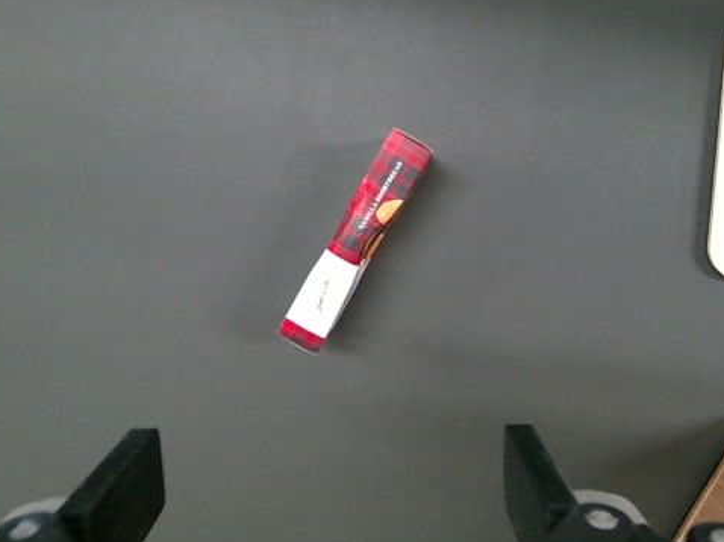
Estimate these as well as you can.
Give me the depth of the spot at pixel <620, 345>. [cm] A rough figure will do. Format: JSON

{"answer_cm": 61}

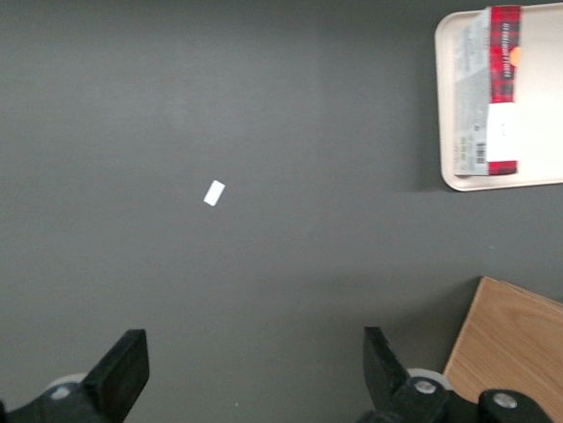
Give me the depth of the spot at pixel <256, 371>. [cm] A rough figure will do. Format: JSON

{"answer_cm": 61}

